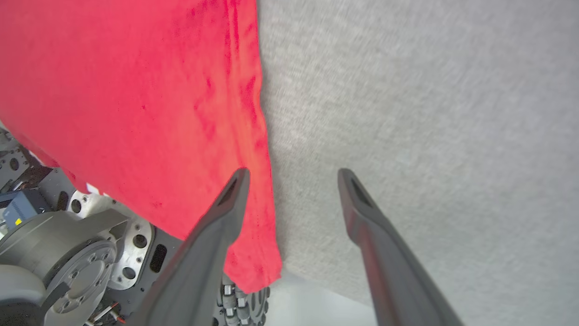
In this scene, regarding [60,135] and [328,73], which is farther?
[60,135]

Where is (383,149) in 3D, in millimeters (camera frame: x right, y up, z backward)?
(61, 9, -149)

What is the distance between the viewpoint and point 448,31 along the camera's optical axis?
0.131 metres

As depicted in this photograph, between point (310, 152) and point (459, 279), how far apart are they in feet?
0.466

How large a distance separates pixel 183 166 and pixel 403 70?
0.157 meters

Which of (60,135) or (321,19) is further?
(60,135)

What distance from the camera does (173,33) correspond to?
0.142 m

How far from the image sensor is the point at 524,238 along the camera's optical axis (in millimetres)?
148

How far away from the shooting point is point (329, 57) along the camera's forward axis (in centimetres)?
14.0

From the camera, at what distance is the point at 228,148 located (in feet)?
0.496

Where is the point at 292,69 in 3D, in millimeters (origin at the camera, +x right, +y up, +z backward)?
(2, 60, -144)

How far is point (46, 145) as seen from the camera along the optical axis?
17.8 cm

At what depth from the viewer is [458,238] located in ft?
0.512

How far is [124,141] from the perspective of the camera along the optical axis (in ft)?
0.544

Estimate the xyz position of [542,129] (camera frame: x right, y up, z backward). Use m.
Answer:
(0.159, 0.021, -0.136)

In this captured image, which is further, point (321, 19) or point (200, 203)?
point (200, 203)

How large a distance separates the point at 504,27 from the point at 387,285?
0.543 ft

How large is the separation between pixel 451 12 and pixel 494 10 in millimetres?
25

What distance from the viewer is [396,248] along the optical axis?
0.068 meters

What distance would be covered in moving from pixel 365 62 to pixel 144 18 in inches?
5.63

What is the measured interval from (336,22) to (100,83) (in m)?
0.166
